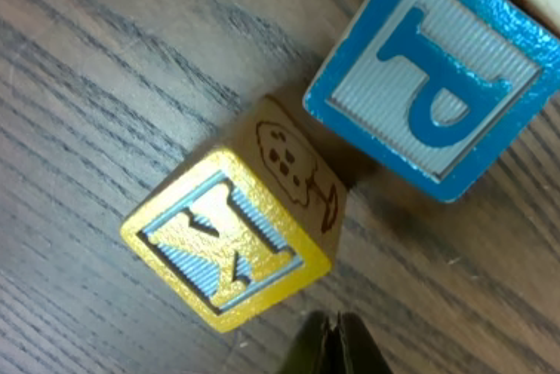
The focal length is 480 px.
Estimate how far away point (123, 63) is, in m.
0.107
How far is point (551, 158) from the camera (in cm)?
10.4
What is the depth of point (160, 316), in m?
0.136
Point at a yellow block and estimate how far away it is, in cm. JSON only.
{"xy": [234, 230], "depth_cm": 8.5}
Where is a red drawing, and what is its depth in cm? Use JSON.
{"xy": [291, 161], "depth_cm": 9.5}
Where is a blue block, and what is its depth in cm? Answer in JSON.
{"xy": [445, 69], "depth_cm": 7.0}
